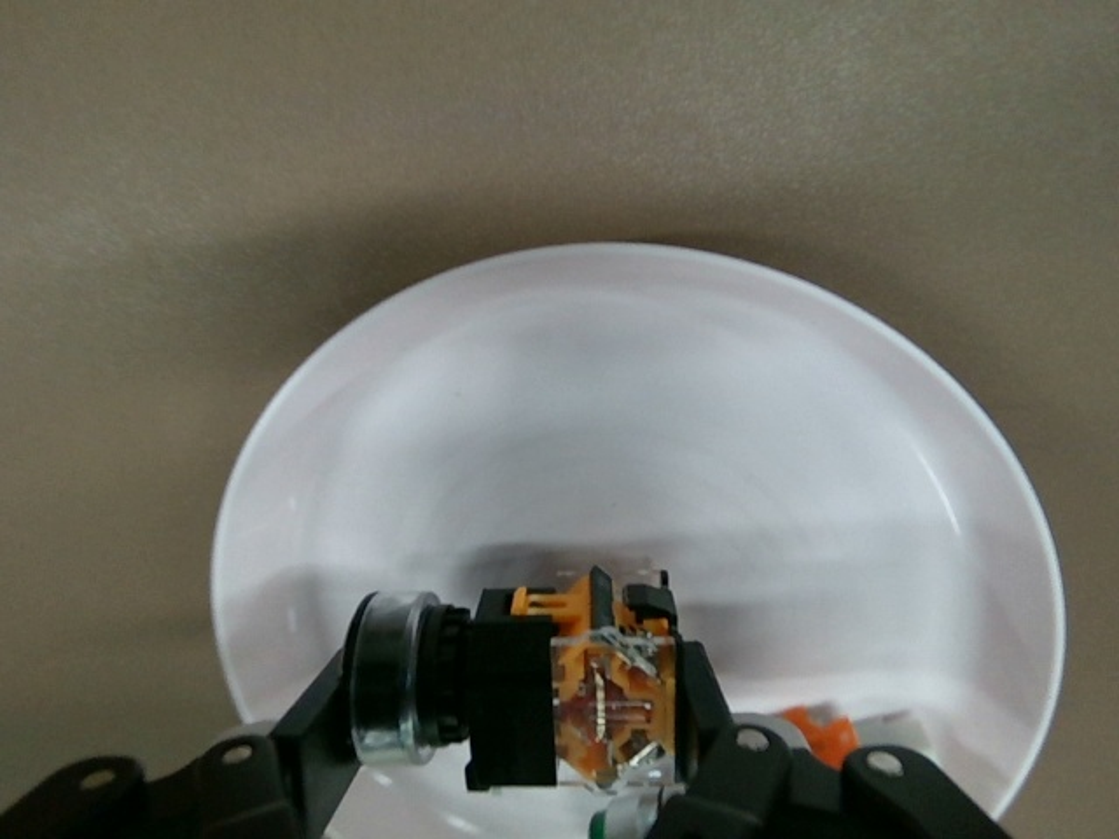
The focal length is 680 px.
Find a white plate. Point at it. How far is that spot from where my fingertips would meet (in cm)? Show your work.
Where the fingertips would meet: pixel (519, 668), depth ≈ 16.4 cm
White plate: pixel (689, 411), depth ≈ 14.5 cm
Ahead = object depth - fingertip depth = 14.5 - 16.4 = -1.9 cm
Right of the fingertips ≈ 3.8 cm
Down from the fingertips ≈ -6.2 cm
Total distance = sqrt(ahead^2 + right^2 + down^2) = sqrt((-1.9)^2 + 3.8^2 + (-6.2)^2) = 7.5 cm
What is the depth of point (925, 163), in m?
0.129
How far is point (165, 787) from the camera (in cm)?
10.8
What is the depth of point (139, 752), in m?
0.203
